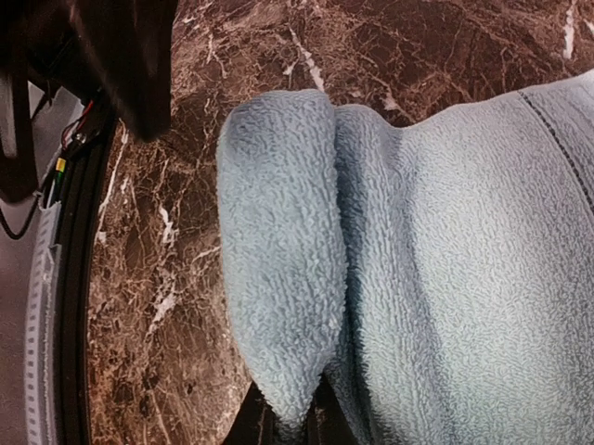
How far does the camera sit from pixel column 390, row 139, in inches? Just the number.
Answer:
5
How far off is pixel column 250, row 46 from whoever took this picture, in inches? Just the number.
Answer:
8
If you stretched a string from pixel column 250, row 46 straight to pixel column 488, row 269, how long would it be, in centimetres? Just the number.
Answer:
21
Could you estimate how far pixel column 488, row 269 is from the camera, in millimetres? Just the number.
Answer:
86
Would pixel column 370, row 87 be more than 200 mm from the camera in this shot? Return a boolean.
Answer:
false
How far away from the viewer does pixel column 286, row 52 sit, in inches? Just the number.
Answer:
7
